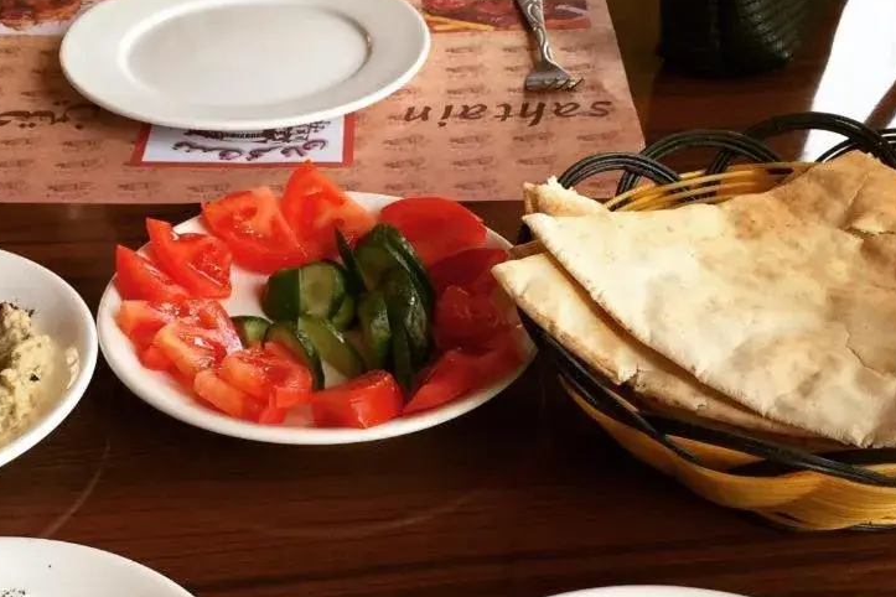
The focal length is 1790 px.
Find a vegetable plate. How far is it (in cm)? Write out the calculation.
Location: (315, 315)
Opposite edges: (98, 315), (517, 315)
Size in pixels = 517 - 98 = 419 px
Actual size ~ 18.6 cm
Distance = focal length * actual size / size in pixels = 1790 * 18.6 / 419 = 79.5 cm
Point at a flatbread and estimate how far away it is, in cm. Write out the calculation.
Location: (617, 347)
Opposite edges: (496, 266), (794, 434)
Size in pixels = sqrt((794 - 496)**2 + (434 - 266)**2) = 342 px
Actual size ~ 13.4 cm
Distance = focal length * actual size / size in pixels = 1790 * 13.4 / 342 = 70.1 cm
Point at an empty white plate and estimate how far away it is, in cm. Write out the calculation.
Location: (245, 48)
Opposite edges: (60, 57), (428, 39)
Size in pixels = sqrt((428 - 60)**2 + (57 - 39)**2) = 368 px
Actual size ~ 20.7 cm
Distance = focal length * actual size / size in pixels = 1790 * 20.7 / 368 = 100.7 cm
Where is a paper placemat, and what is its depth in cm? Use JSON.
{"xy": [186, 164], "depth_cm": 94.0}
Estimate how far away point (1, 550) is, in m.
0.693
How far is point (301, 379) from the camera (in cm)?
76.7
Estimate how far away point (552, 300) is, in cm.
70.6
